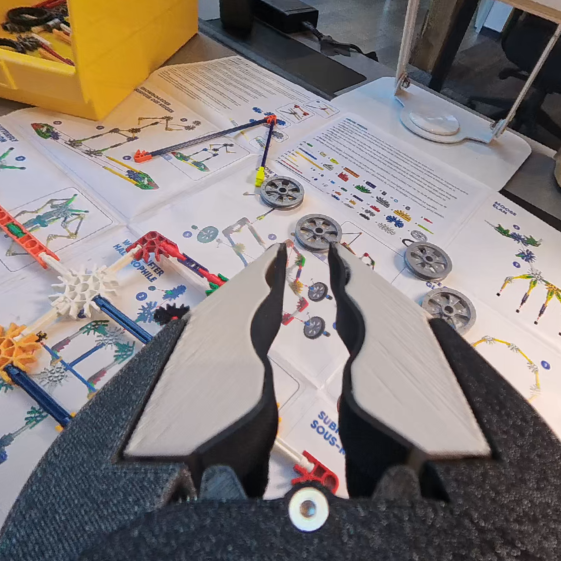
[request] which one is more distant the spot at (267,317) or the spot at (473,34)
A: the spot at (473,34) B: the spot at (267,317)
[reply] A
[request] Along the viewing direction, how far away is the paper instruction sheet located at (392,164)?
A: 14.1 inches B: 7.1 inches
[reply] A
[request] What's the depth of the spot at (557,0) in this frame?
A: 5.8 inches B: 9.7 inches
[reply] B
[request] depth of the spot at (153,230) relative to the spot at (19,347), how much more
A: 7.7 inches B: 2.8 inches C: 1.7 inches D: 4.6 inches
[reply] B
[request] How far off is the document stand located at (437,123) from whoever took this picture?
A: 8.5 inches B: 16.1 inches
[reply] B
